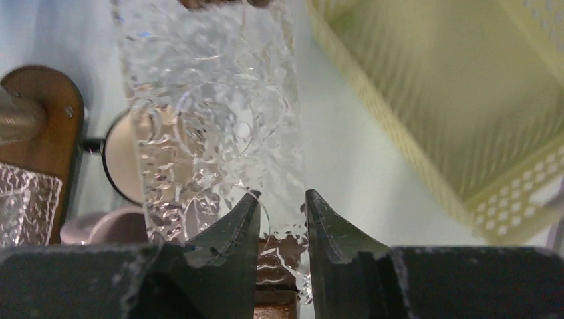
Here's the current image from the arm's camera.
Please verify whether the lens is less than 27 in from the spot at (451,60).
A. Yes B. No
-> A
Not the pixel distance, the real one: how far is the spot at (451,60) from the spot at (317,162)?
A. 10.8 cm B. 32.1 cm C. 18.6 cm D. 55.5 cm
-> C
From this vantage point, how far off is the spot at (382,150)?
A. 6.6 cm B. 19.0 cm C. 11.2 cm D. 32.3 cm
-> D
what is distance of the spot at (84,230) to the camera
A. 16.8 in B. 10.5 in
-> B
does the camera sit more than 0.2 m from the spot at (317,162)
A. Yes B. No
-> A
